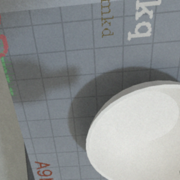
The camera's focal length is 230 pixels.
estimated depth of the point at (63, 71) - 8.0 in
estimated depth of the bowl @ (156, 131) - 9.5 in
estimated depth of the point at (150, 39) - 7.6 in
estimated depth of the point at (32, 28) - 7.2 in
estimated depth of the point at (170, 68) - 8.2 in
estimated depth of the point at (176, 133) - 9.4 in
